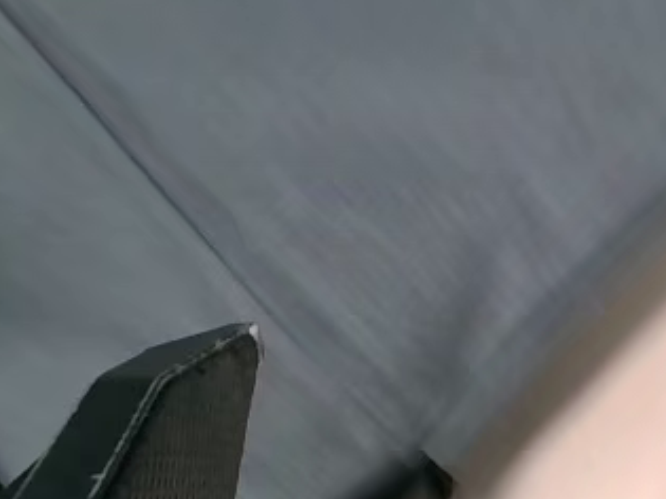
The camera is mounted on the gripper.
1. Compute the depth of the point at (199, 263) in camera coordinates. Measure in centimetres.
21.8 centimetres.
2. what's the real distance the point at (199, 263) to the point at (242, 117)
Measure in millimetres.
49 millimetres.
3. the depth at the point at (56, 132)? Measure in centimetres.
27.0 centimetres.
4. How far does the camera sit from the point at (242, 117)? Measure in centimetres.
24.4 centimetres.
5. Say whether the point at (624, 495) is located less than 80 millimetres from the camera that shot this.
No.
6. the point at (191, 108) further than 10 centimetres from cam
Yes.
